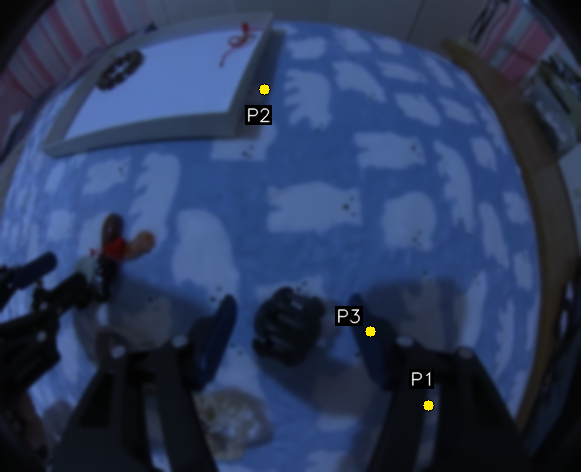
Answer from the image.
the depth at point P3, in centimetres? 8.3 cm
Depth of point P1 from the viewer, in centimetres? 13.8 cm
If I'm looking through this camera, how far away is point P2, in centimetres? 20.1 cm
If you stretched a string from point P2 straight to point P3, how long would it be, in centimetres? 23.9 cm
